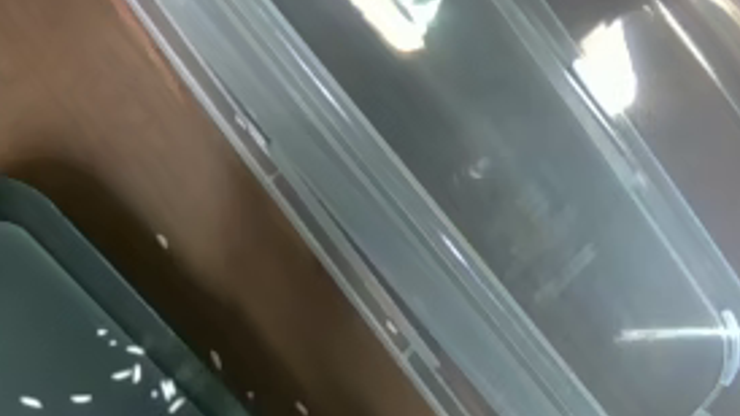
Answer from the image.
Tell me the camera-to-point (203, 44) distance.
12.5 inches.
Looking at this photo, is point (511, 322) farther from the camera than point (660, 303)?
No.
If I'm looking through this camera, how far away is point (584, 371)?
14.2 inches.
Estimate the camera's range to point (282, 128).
12.3 inches.
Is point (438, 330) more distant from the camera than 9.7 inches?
Yes.
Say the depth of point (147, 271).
12.1 inches.
